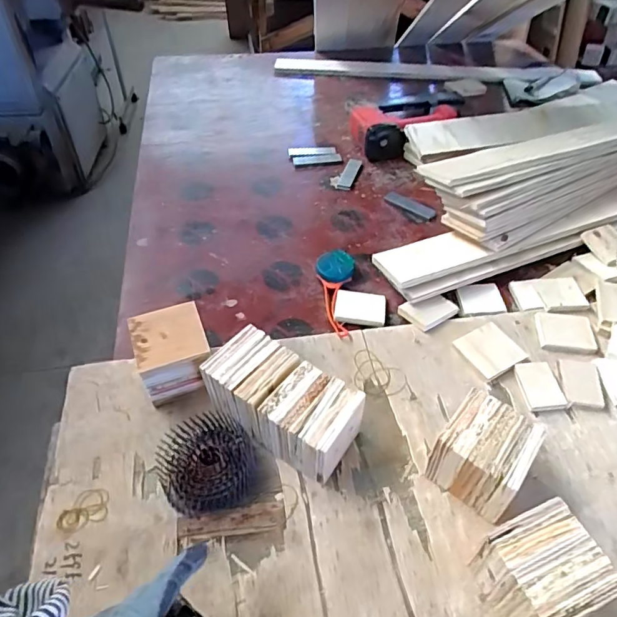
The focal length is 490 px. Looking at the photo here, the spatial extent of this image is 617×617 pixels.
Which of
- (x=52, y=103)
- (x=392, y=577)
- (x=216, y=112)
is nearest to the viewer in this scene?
(x=392, y=577)

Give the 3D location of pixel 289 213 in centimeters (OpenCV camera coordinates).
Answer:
(-3.8, -18.9, 96.5)

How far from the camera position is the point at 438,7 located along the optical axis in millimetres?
1224

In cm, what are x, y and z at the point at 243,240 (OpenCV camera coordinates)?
(-12.1, -12.7, 90.3)

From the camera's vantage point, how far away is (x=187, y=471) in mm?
566

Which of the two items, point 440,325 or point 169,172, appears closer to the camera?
point 440,325

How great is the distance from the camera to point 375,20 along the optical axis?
1.264 m

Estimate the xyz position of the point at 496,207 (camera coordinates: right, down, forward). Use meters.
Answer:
(0.298, -0.160, 0.773)

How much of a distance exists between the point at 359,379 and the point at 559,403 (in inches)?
10.73

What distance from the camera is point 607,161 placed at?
35.11 inches

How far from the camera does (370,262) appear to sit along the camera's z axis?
856 millimetres

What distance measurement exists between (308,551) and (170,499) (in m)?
0.177

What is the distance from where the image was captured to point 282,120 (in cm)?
123.2

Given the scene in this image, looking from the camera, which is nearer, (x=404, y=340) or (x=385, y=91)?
(x=404, y=340)

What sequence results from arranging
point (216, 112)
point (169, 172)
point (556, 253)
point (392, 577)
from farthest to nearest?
point (216, 112), point (169, 172), point (556, 253), point (392, 577)

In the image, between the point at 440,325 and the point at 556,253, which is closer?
the point at 440,325

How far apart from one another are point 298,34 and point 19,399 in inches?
69.92

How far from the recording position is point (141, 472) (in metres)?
0.607

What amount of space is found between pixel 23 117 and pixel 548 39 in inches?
90.62

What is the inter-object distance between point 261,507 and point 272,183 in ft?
2.227

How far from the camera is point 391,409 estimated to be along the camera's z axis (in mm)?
664

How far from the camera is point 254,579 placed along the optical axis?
20.65 inches

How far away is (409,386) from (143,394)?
0.372 meters
